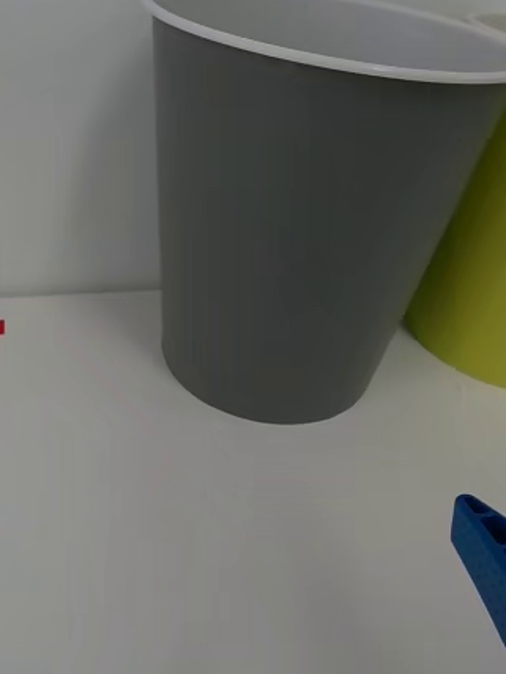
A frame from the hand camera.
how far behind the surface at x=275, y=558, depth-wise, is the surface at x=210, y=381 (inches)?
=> about 3.0 inches
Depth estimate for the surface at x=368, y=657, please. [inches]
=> about 11.3 inches
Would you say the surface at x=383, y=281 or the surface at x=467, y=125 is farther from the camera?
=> the surface at x=383, y=281
